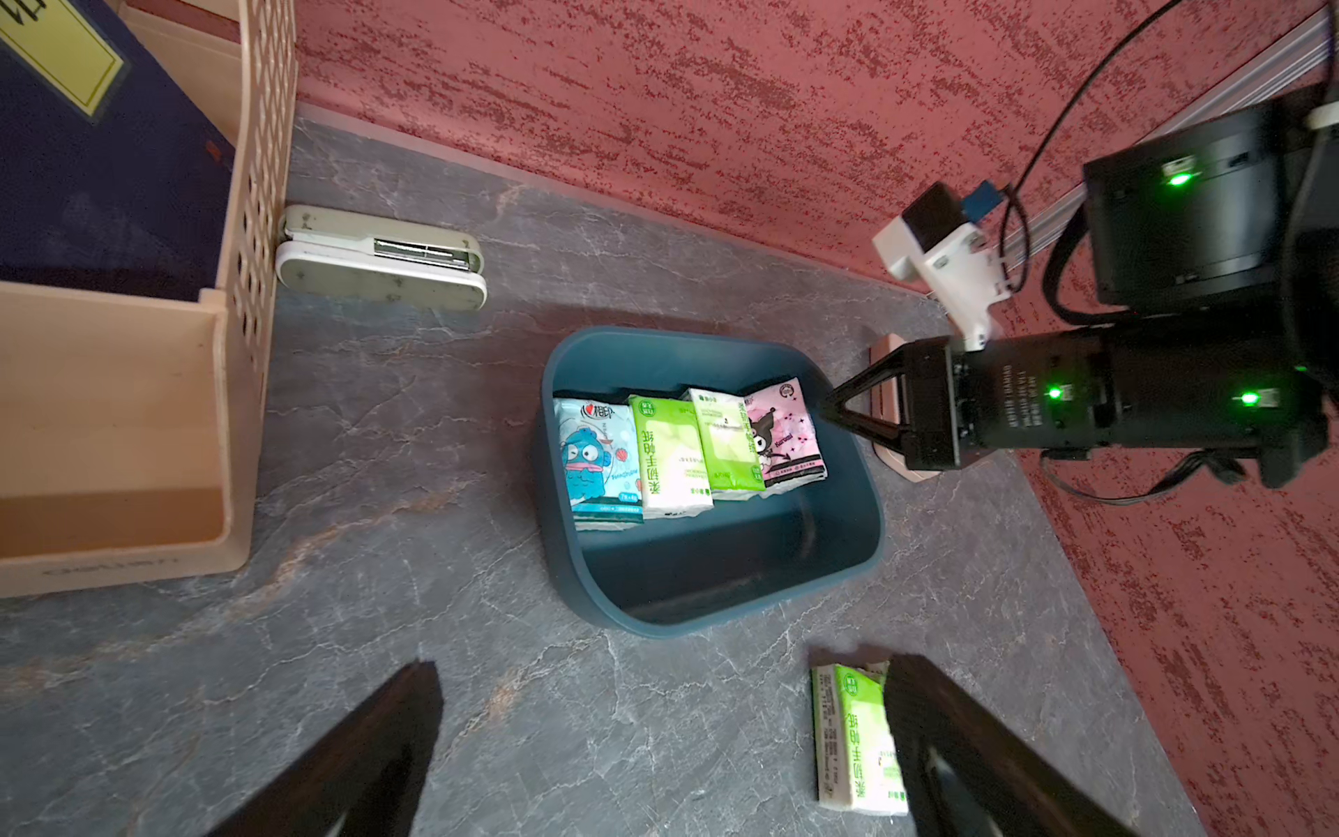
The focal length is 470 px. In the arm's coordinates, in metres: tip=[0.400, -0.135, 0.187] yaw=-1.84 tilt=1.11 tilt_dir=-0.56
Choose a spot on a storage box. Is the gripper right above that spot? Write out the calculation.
Storage box: pixel (724, 587)
Going straight down, the gripper lands at: (478, 710)
Offset right in the picture ≈ 0.147 m
Offset up in the picture ≈ 0.069 m
Picture right, in the arm's axes = (cos(yaw), sin(yaw)) = (cos(-1.84), sin(-1.84)) = (-0.266, -0.964)
Picture up, in the arm's axes = (-sin(yaw), cos(yaw)) = (0.964, -0.266)
Move = offset right * picture right + offset up * picture up = 0.147 * (-0.266, -0.964) + 0.069 * (0.964, -0.266) = (0.027, -0.160) m
Target = tip + move = (0.400, -0.135) + (0.027, -0.160) = (0.427, -0.295) m
Length of the move = sqrt(0.027^2 + (-0.160)^2) = 0.162 m
Lined up (within 0.02 m)? 0.162 >= 0.02, so no
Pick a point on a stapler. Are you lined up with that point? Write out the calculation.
Stapler: pixel (381, 264)
Going straight down, the gripper lands at: (478, 710)
Offset right in the picture ≈ -0.099 m
Offset up in the picture ≈ 0.200 m
Picture right, in the arm's axes = (cos(yaw), sin(yaw)) = (cos(-1.84), sin(-1.84)) = (-0.266, -0.964)
Picture up, in the arm's axes = (-sin(yaw), cos(yaw)) = (0.964, -0.266)
Move = offset right * picture right + offset up * picture up = -0.099 * (-0.266, -0.964) + 0.200 * (0.964, -0.266) = (0.219, 0.042) m
Target = tip + move = (0.400, -0.135) + (0.219, 0.042) = (0.619, -0.093) m
Length of the move = sqrt(0.219^2 + 0.042^2) = 0.223 m
Lined up (within 0.02 m)? 0.223 >= 0.02, so no
